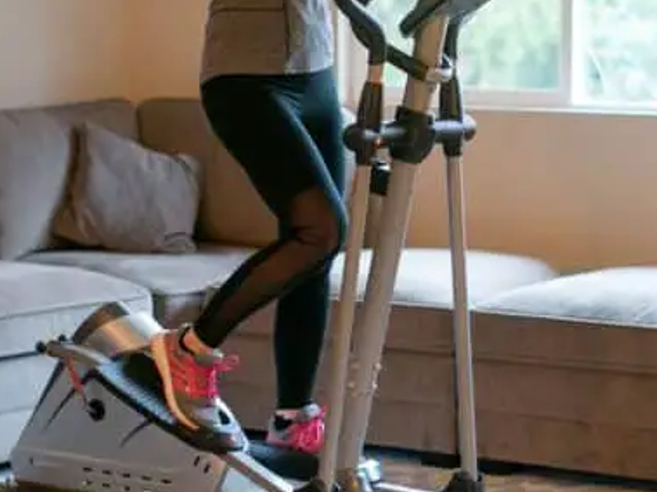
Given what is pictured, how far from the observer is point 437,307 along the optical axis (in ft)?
19.1

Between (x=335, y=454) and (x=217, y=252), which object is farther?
(x=217, y=252)

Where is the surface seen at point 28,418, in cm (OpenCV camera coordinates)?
(-74, 43, 572)

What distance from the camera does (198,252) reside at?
6612mm

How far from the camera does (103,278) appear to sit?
6.07 metres

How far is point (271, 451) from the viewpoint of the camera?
5.16 metres

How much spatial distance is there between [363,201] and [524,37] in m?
2.12

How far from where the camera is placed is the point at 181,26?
289 inches

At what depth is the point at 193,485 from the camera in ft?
16.8

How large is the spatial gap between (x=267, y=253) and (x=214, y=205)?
1.89 m

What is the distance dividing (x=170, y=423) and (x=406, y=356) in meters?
0.98

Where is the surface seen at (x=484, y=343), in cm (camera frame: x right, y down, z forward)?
(39, 24, 574)

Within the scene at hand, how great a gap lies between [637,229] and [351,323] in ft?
6.13

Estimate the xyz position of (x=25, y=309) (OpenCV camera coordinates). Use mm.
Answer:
(-747, 157, 5749)

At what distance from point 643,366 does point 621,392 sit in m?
0.11

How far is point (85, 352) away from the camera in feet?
17.2

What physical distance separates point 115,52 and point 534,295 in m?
2.19

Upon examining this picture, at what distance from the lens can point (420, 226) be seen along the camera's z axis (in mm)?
6892

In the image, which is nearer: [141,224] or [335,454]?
[335,454]

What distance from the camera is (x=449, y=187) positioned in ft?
15.7
